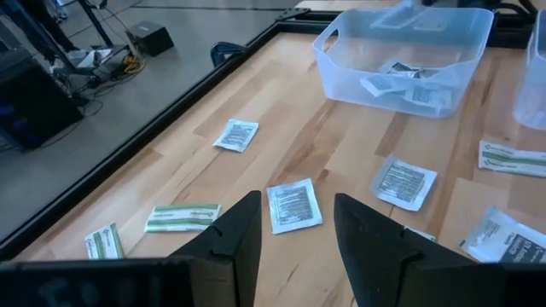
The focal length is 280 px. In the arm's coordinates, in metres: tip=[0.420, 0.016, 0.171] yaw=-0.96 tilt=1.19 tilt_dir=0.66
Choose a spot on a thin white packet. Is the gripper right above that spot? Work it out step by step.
Thin white packet: pixel (403, 182)
Going straight down, the gripper lands: below the picture
Offset right in the picture ~ 0.106 m
Offset up in the picture ~ 0.126 m
Picture right, in the arm's axes = (cos(yaw), sin(yaw)) = (cos(-0.96), sin(-0.96)) = (0.574, -0.819)
Picture up, in the arm's axes = (-sin(yaw), cos(yaw)) = (0.819, 0.574)
Move = offset right * picture right + offset up * picture up = 0.106 * (0.574, -0.819) + 0.126 * (0.819, 0.574) = (0.164, -0.014) m
New position = tip + move = (0.420, 0.016) + (0.164, -0.014) = (0.584, 0.002) m
Distance to move = sqrt(0.164**2 + (-0.014)**2) = 0.165 m
Lined up (within 0.02 m)? 0.165 >= 0.02, so no
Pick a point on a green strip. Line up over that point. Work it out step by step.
Green strip: pixel (488, 154)
Going straight down, the gripper lands: below the picture
Offset right in the picture ~ 0.201 m
Offset up in the picture ~ 0.149 m
Picture right, in the arm's axes = (cos(yaw), sin(yaw)) = (cos(-0.96), sin(-0.96)) = (0.574, -0.819)
Picture up, in the arm's axes = (-sin(yaw), cos(yaw)) = (0.819, 0.574)
Move = offset right * picture right + offset up * picture up = 0.201 * (0.574, -0.819) + 0.149 * (0.819, 0.574) = (0.237, -0.079) m
New position = tip + move = (0.420, 0.016) + (0.237, -0.079) = (0.657, -0.063) m
Distance to move = sqrt(0.237**2 + (-0.079)**2) = 0.250 m
Lined up already (within 0.02 m)? 0.250 >= 0.02, so no
